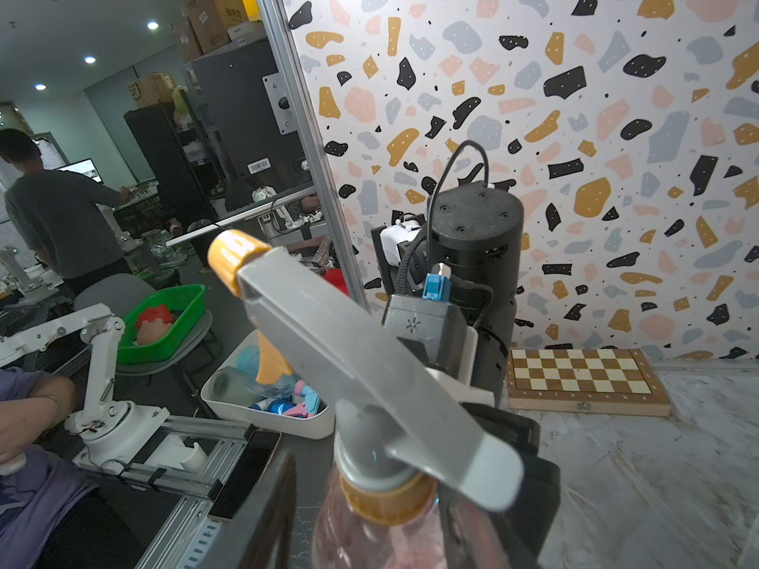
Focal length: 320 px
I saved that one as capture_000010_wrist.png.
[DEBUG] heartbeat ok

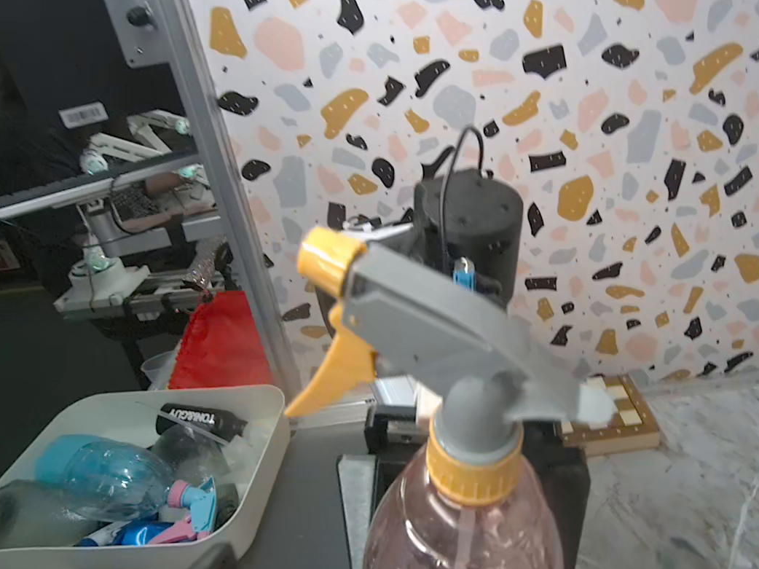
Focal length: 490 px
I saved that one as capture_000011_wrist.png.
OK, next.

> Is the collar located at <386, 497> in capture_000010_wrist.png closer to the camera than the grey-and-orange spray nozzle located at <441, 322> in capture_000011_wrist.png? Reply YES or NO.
YES
